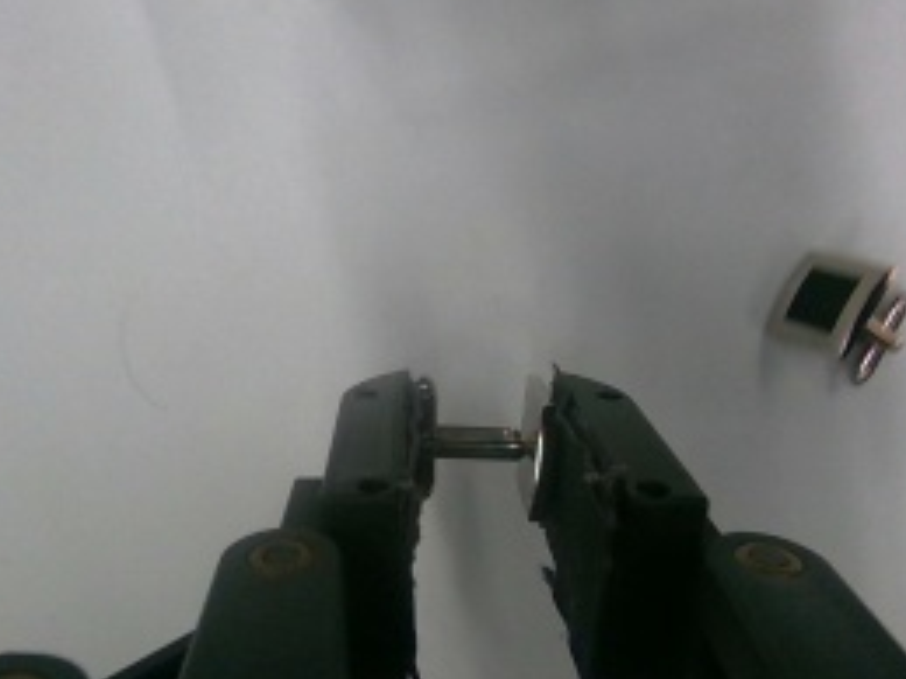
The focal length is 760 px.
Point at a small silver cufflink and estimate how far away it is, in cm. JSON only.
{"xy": [841, 309], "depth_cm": 12.5}
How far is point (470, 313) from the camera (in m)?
0.134
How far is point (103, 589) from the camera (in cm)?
14.3
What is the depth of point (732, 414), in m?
0.140
